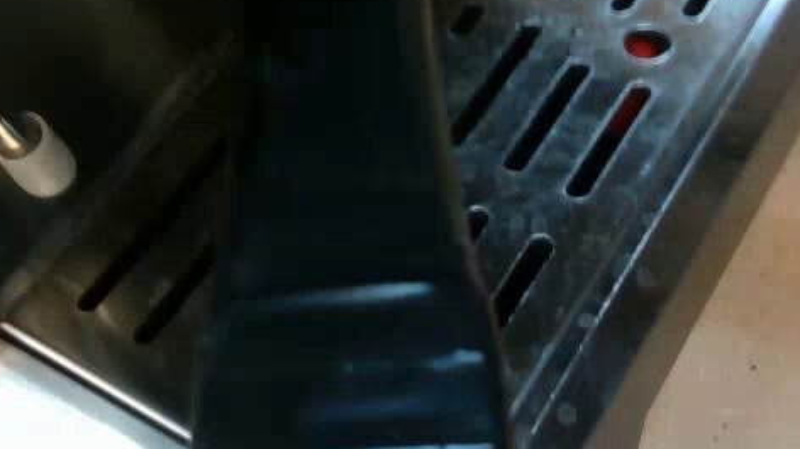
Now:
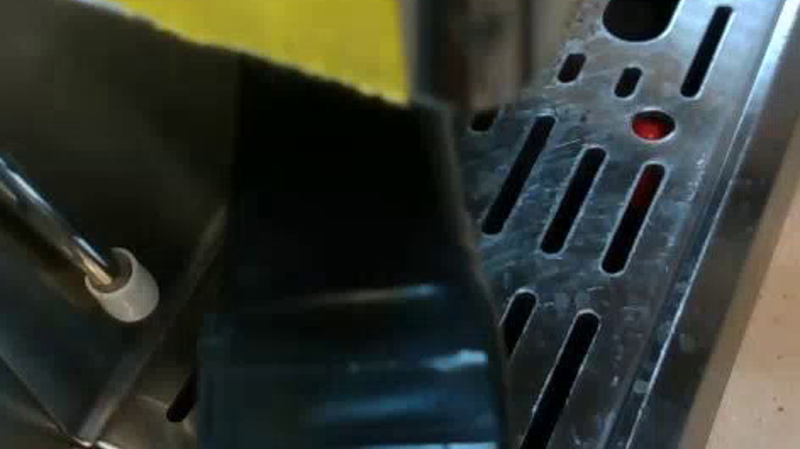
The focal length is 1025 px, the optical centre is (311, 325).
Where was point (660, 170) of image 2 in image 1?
[645, 93]
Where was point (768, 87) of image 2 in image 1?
[780, 14]
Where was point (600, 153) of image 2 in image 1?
[584, 69]
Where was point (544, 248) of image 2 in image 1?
[508, 164]
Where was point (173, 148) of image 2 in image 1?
[108, 14]
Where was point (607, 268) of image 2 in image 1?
[571, 192]
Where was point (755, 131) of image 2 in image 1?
[756, 61]
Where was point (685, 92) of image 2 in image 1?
[687, 12]
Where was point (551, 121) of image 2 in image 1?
[537, 31]
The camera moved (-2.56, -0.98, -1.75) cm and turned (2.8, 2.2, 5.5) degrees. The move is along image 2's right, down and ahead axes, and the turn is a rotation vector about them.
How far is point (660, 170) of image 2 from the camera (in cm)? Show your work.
Match in image 1: (645, 93)
Lens distortion: small
With the camera's turn undone = (645, 93) rotated by (-2.8, -2.2, -5.5) degrees = (578, 119)
Shift in x = 578 − 660 = -82 px
Pixels from centre = 578 − 311 = 267 px
Depth = (focal length × move right − pixels from centre × move ahead) ÷ shift = (1025 × (-2.56) − 267 × (-1.75)) ÷ (-82) = (-2624 − (-467.25)) ÷ (-82) = -2156.75 ÷ (-82) = 26.3 cm
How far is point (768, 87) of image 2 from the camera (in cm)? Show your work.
Match in image 1: (780, 14)
Lens distortion: small
With the camera's turn undone = (780, 14) rotated by (-2.8, -2.2, -5.5) degrees = (699, 32)
Shift in x = 699 − 768 = -69 px
Pixels from centre = 699 − 311 = 388 px
Depth = (focal length × move right − pixels from centre × move ahead) ÷ shift = (1025 × (-2.56) − 388 × (-1.75)) ÷ (-69) = (-2624 − (-679)) ÷ (-69) = -1945 ÷ (-69) = 28.2 cm
